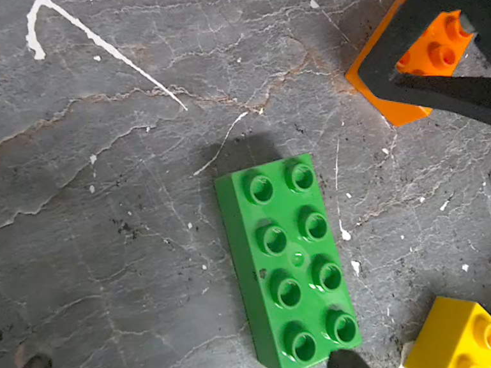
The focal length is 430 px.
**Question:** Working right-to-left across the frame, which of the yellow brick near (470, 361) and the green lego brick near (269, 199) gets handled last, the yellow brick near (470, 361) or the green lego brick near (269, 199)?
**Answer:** the green lego brick

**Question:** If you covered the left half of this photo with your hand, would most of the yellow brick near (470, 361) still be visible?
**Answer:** yes

